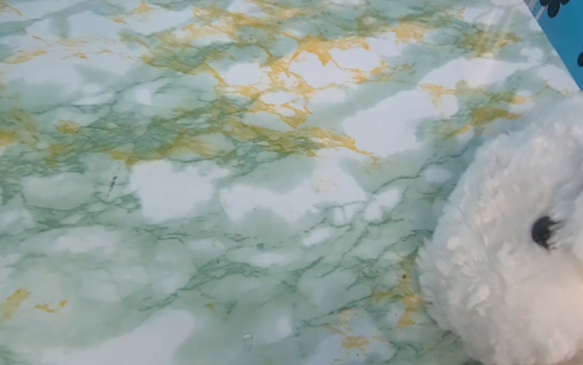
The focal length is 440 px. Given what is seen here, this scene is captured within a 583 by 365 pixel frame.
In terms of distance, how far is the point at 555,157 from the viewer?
0.618 ft

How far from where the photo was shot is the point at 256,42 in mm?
351

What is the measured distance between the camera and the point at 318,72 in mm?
338

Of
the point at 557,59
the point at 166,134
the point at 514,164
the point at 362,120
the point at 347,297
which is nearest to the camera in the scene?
the point at 514,164

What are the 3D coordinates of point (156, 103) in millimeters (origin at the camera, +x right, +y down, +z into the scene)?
(-86, -47, 303)

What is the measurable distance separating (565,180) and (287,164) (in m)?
0.157

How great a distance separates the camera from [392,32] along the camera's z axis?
1.238 ft

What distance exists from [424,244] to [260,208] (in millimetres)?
96

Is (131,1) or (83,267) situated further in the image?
(131,1)

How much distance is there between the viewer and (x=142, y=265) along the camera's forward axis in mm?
233

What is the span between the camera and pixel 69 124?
28.7cm

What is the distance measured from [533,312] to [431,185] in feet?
0.400

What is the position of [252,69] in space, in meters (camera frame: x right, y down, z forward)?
(-0.025, -0.075, 0.333)

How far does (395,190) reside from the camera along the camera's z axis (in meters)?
0.275

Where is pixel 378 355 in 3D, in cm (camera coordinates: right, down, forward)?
(4.5, 8.2, 21.1)

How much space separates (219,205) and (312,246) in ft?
0.193

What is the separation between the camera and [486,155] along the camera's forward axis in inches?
8.35

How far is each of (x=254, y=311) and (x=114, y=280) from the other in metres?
0.072

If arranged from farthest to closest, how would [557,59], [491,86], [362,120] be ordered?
1. [557,59]
2. [491,86]
3. [362,120]

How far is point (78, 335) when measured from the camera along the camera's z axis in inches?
8.21

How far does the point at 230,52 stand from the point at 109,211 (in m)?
0.148

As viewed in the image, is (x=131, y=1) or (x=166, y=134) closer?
(x=166, y=134)

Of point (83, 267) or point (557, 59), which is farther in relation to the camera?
point (557, 59)
